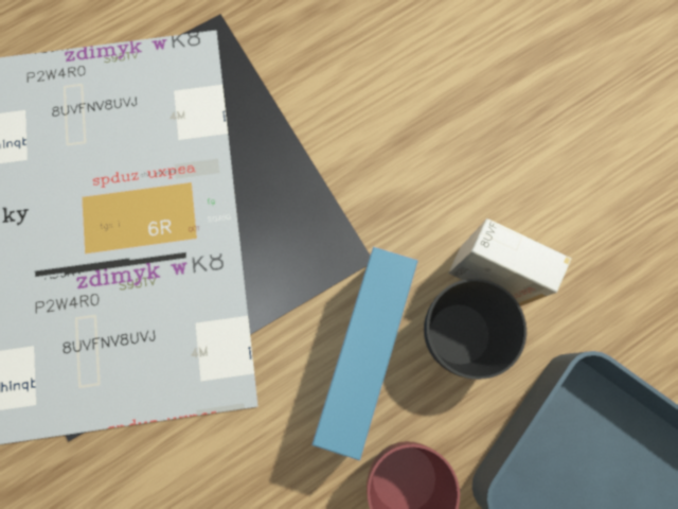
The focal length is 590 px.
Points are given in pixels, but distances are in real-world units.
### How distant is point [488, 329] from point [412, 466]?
11.0 centimeters

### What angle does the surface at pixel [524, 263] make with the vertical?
90°

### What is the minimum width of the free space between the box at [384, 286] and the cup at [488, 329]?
1.6 centimeters

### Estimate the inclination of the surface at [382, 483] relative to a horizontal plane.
0°

